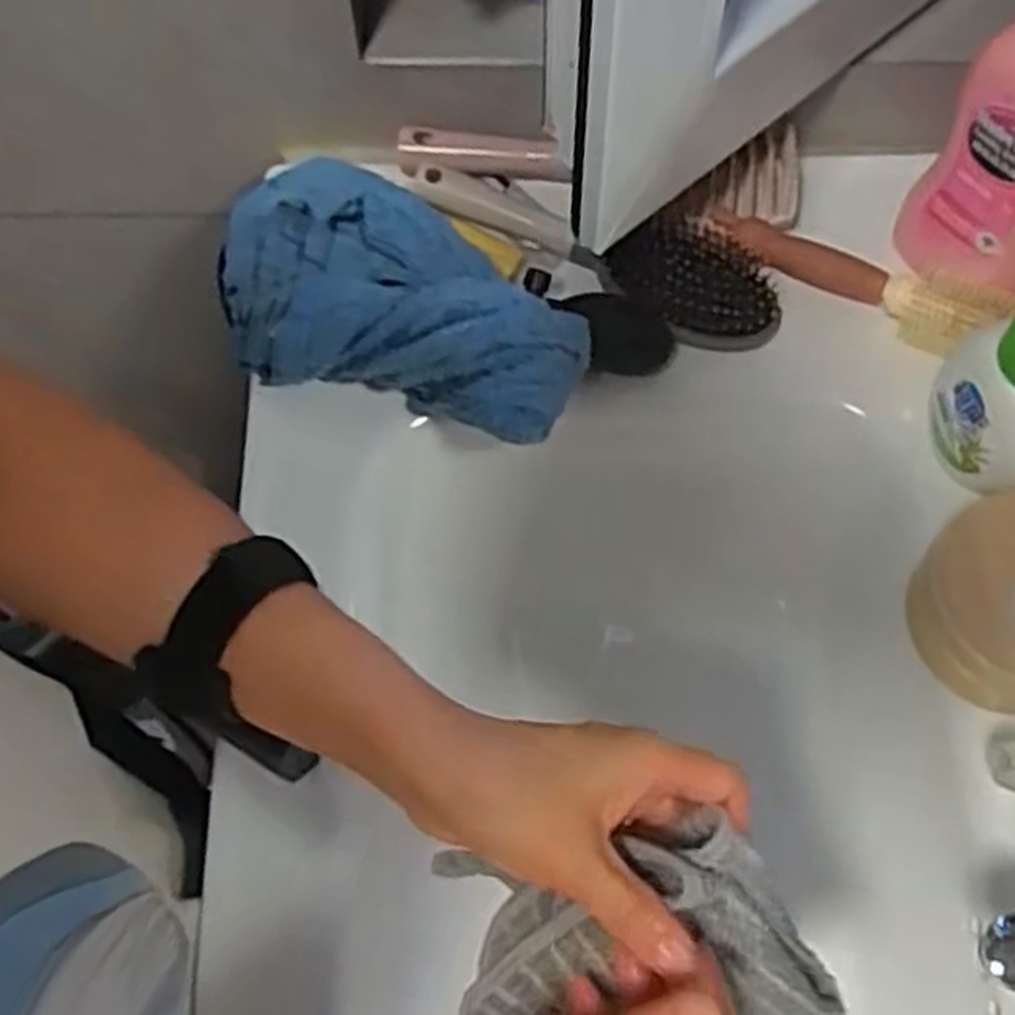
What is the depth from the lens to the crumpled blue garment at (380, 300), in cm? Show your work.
Edge pixels: (219, 253), (589, 342)
True size parallel to the image plane ≈ 21.6 cm
Apparent size = √((589 − 219)² + (342 − 253)²) = 381 px
Focal length ≈ 1050 px
Distance from the camera = focal length × true size / apparent size = 1050 × 21.6 / 381 = 59.5 cm
